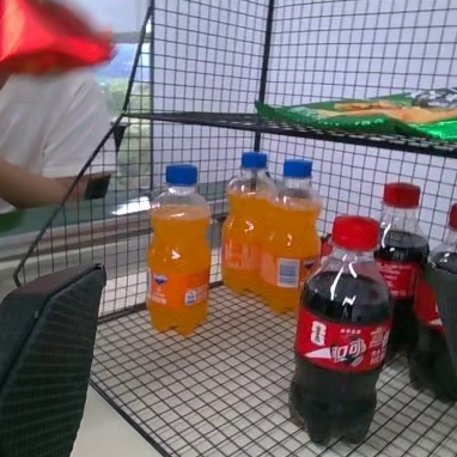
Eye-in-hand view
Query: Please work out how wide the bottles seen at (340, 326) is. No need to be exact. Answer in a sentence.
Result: A grasp on the bottles seen at (340, 326) requires a jaw opening of about 7 centimeters.
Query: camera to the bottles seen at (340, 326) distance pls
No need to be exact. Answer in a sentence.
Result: The bottles seen at (340, 326) lies at roughly 32 centimeters from the camera.
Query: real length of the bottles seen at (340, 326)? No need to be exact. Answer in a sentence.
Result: Taking its longest dimension, the bottles seen at (340, 326) measures about 16 centimeters.
